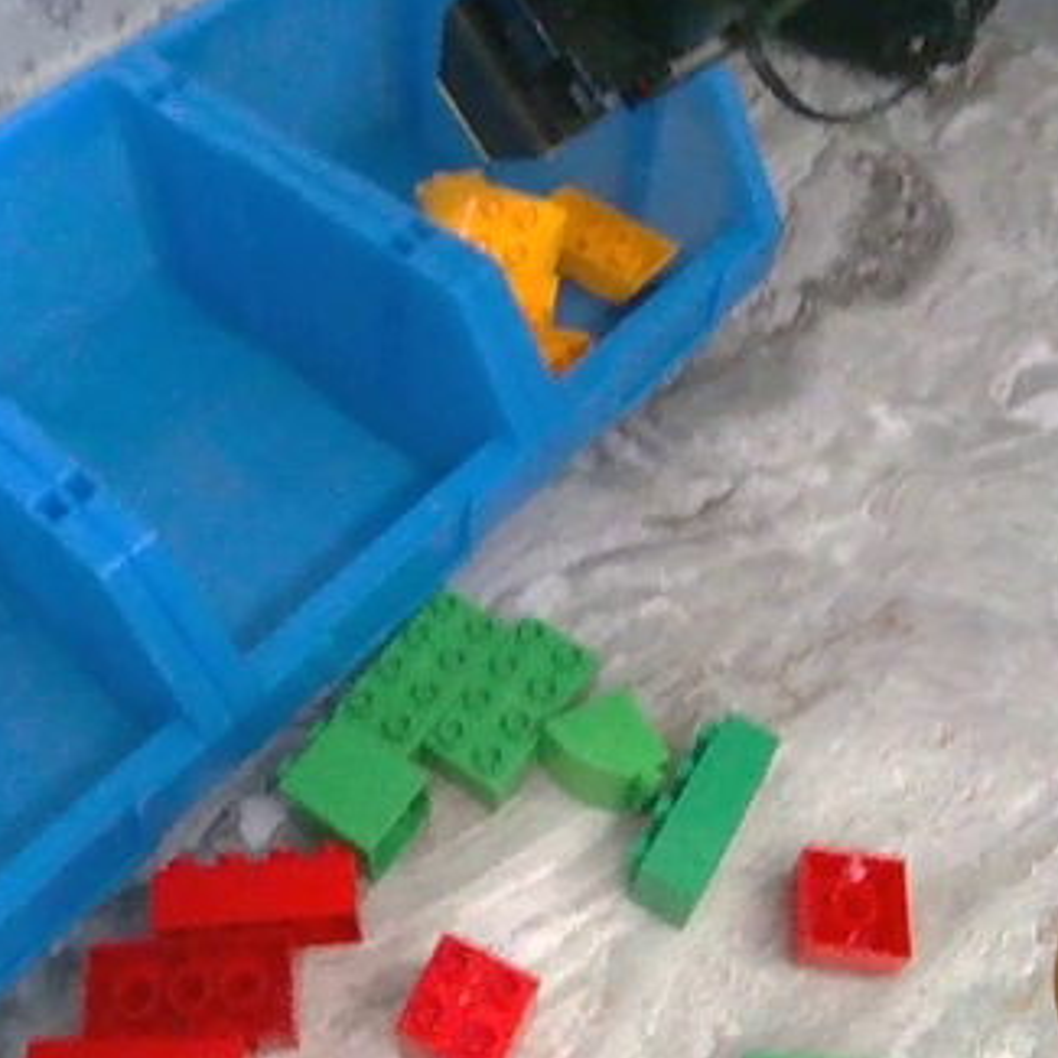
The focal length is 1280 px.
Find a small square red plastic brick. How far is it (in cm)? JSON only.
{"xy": [470, 1001], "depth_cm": 36.3}
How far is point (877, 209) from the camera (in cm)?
61.2
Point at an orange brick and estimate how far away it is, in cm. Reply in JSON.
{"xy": [616, 252], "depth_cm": 56.6}
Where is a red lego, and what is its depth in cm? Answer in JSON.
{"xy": [297, 900], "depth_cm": 39.0}
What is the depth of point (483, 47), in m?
0.427
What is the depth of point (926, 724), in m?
0.449
